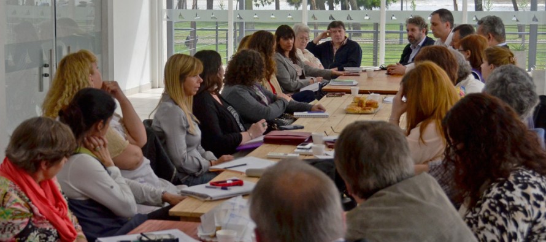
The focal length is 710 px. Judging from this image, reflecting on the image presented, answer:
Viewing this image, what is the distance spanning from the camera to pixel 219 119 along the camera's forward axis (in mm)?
5148

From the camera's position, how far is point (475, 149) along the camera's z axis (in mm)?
2713

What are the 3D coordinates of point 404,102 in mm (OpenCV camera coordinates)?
(859, -124, 4664)

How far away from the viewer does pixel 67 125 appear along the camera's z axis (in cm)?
303

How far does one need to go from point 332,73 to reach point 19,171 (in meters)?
6.31

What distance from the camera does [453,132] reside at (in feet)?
9.16

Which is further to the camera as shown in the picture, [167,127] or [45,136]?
[167,127]

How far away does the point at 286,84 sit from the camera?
776cm

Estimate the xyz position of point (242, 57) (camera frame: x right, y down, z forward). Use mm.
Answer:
(-243, -496, 5609)

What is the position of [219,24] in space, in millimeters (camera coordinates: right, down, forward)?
(-956, -1736, 12875)

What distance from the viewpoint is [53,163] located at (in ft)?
9.30

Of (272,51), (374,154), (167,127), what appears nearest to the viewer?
(374,154)

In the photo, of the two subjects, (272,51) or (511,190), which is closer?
(511,190)

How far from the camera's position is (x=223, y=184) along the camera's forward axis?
136 inches

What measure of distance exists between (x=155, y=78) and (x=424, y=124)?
947 cm

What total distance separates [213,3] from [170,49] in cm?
112

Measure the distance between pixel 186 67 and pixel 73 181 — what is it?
4.94 feet

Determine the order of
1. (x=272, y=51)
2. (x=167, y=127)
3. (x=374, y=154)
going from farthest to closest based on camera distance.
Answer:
(x=272, y=51) → (x=167, y=127) → (x=374, y=154)

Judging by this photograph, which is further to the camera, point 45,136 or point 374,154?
point 45,136

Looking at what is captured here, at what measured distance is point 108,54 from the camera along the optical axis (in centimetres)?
748

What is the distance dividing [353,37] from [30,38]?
276 inches

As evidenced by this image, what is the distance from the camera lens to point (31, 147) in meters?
2.79

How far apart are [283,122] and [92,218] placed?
118 inches
